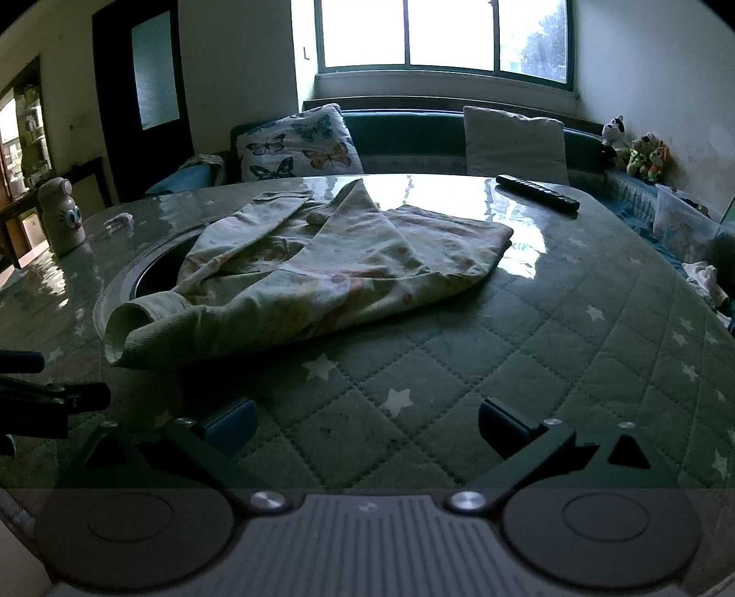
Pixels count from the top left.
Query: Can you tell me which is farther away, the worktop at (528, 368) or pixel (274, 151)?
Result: Probably pixel (274, 151).
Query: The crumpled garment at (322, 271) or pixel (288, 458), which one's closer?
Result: Pixel (288, 458) is closer.
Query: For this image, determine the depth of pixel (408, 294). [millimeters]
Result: Its depth is about 268 mm.
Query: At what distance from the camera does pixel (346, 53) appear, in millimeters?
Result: Depth: 2103 mm.
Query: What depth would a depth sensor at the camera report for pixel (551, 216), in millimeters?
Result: About 448 mm from the camera.
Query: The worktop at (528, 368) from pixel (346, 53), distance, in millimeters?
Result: I'd say 2862 mm.
